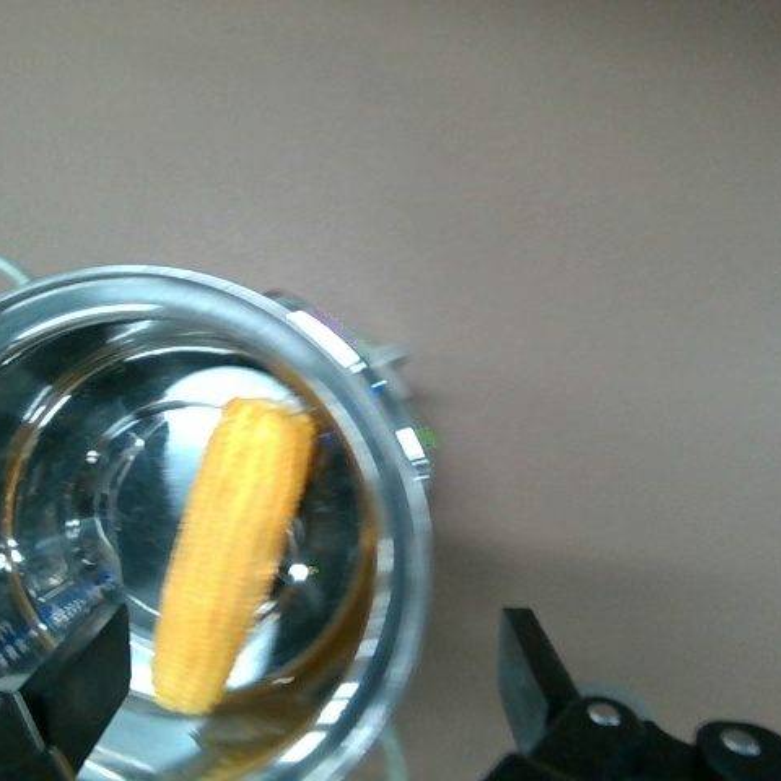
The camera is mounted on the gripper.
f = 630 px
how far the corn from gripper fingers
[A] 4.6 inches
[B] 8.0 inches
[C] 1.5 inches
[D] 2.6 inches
[A] 4.6 inches
